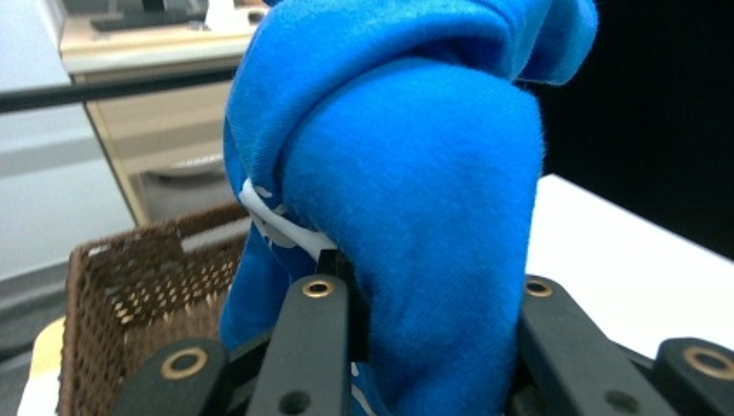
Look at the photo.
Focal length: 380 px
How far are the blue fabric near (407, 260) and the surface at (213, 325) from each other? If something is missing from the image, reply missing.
0.41 meters
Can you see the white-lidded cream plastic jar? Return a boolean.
false
